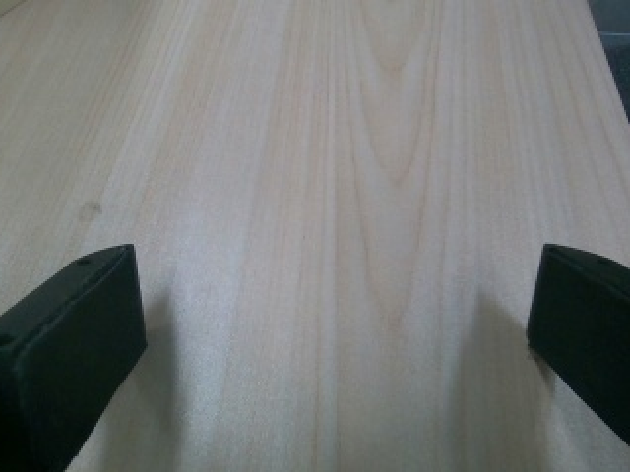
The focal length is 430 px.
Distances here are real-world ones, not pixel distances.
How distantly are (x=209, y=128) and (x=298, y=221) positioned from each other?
0.041m

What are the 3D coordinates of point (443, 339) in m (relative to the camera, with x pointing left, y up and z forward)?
(-0.030, -0.024, 0.101)

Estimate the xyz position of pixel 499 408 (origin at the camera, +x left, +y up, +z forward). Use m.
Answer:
(-0.040, -0.038, 0.095)

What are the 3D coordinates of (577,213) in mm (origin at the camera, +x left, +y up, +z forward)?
(-71, 6, 119)

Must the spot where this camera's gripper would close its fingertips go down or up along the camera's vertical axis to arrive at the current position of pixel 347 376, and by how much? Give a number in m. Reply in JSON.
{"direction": "down", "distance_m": 0.024}

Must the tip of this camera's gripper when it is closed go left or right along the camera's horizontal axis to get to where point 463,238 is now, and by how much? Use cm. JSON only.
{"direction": "right", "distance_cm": 3.5}

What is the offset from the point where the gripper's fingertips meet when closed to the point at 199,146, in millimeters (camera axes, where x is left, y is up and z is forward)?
(38, 34, 9)

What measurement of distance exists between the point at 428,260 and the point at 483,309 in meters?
0.017

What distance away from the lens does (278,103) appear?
13.2 centimetres

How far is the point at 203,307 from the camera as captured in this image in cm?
10.1

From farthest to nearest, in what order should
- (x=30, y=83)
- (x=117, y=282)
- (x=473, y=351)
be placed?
(x=30, y=83)
(x=473, y=351)
(x=117, y=282)

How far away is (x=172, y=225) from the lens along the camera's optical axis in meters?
0.111

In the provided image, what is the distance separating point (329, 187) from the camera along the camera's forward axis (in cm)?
11.9

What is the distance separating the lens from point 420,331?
102 mm

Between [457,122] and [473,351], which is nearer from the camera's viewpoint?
[473,351]

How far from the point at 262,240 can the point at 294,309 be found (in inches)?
0.79

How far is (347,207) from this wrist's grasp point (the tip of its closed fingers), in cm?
1.6

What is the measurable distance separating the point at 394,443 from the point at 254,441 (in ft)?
0.096

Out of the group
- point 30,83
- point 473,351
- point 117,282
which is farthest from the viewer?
point 30,83

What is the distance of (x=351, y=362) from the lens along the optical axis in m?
0.098

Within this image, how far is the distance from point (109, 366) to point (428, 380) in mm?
66

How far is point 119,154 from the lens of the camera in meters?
0.120

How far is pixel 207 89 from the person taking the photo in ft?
0.438

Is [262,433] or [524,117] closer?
[262,433]

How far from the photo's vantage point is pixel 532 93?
140mm

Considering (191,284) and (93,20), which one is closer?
(191,284)
